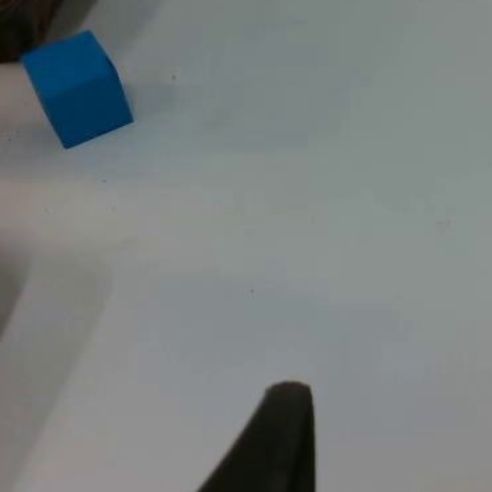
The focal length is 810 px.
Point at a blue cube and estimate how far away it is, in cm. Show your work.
Position in the image: (74, 77)
Endpoints: (59, 42), (99, 136)
Span in the image = √((99 - 59)² + (136 - 42)²) = 102 px
Physical span ≈ 6.7 cm
Distance = focal length · physical span / span in the image = 810 · 6.7 / 102 = 53.2 cm
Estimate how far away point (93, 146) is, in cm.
55.0
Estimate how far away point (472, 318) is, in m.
0.45
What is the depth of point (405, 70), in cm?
58.7
